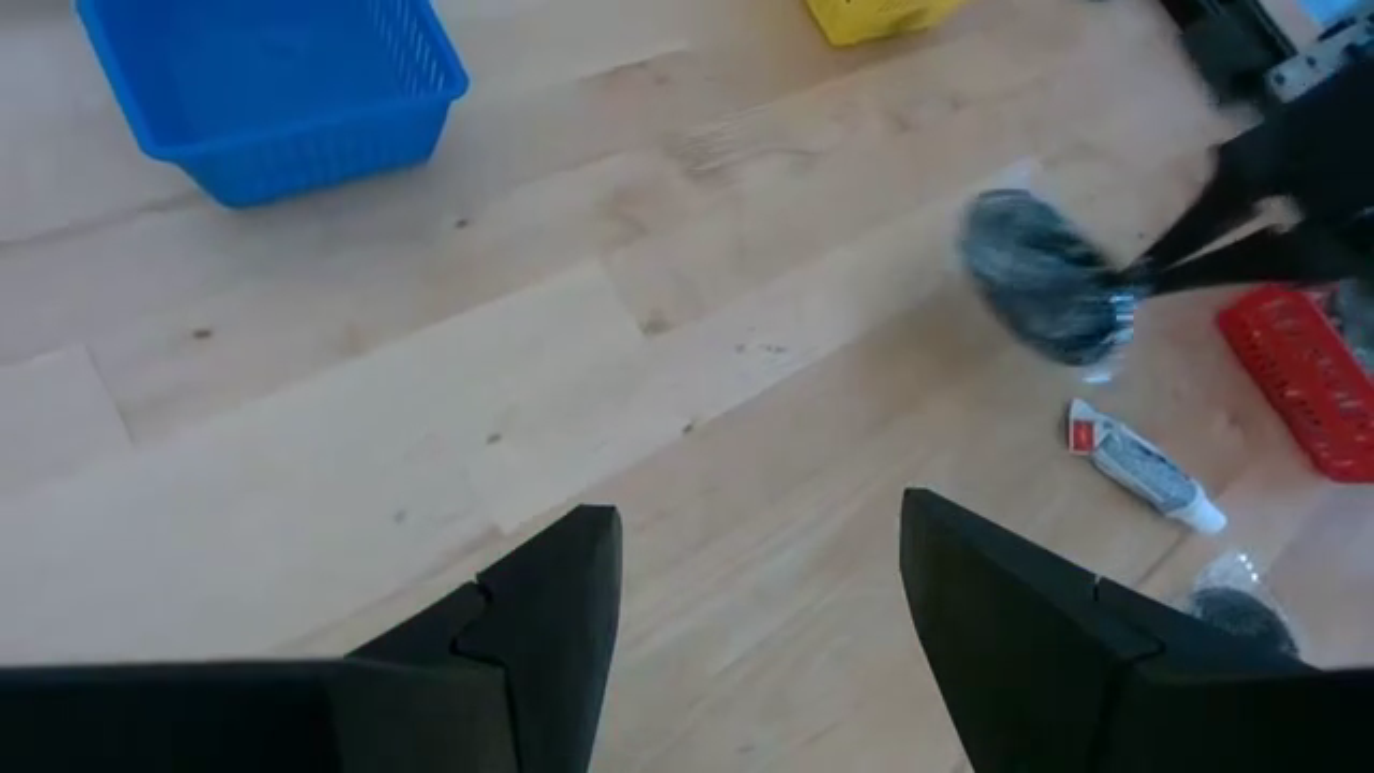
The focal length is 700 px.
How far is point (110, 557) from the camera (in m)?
0.239
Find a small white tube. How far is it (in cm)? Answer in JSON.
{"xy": [1132, 462], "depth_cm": 37.2}
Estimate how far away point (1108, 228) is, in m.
0.449
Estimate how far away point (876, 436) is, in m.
0.346
